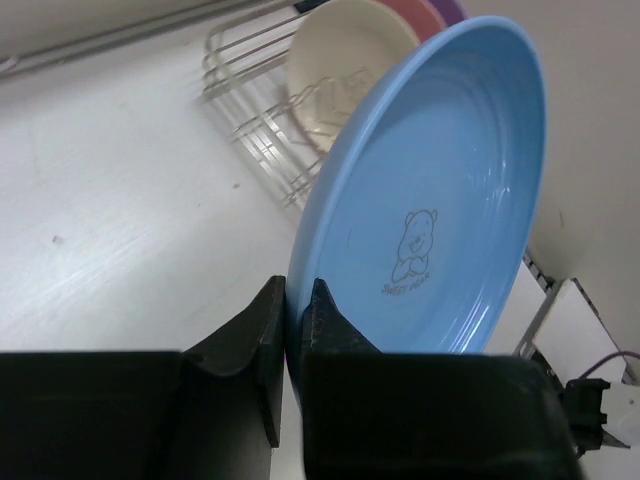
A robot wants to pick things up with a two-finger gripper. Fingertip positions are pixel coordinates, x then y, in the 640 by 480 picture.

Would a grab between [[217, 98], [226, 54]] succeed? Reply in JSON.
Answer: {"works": false, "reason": "slips"}

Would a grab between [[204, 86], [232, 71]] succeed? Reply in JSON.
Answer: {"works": true}

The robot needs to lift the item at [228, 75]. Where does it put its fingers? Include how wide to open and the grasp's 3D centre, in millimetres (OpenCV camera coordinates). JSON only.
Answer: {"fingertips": [[199, 56], [243, 94]], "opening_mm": 74, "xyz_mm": [-120, -224, 520]}

